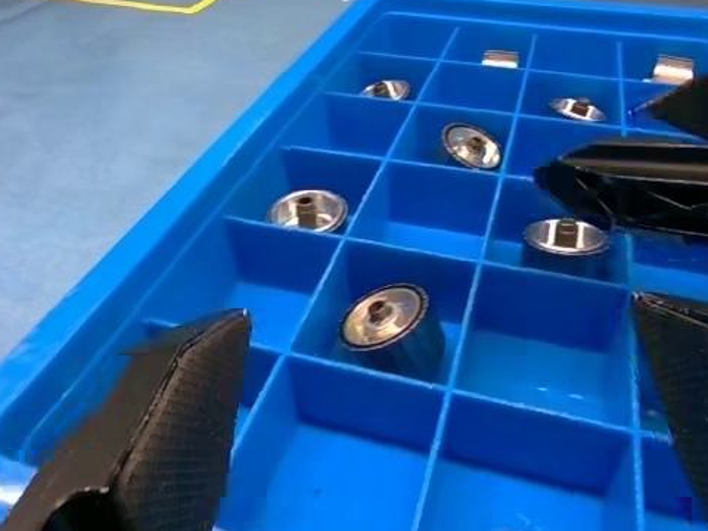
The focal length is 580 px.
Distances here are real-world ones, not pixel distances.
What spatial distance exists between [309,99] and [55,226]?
14.0 centimetres

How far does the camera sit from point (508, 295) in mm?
202

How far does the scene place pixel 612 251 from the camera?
0.209 meters

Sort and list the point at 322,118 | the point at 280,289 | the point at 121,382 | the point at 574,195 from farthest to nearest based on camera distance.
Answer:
the point at 322,118 > the point at 280,289 > the point at 574,195 > the point at 121,382

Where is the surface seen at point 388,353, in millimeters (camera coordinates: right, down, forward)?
(11, 27, 183)

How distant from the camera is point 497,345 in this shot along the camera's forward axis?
211mm

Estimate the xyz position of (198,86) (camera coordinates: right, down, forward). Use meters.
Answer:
(-0.106, -0.123, 0.397)

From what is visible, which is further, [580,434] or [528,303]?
[528,303]

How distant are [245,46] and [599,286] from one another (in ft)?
1.165

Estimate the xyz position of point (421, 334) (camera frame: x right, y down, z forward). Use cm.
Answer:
(2.2, 2.2, 18.6)

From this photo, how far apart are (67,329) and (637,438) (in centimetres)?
15.3

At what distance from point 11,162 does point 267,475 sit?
262 millimetres

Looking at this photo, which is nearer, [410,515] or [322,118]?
[410,515]

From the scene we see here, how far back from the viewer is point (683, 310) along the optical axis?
8.9cm

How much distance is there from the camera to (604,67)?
327 millimetres

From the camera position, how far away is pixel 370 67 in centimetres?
32.6

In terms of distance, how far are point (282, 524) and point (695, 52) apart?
1.039ft

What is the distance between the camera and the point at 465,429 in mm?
168

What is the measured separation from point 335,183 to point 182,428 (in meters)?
0.192

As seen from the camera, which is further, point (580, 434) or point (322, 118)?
point (322, 118)

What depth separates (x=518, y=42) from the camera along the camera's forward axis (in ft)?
1.092

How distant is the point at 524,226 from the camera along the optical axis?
0.242 m

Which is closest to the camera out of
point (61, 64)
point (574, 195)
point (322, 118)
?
point (574, 195)
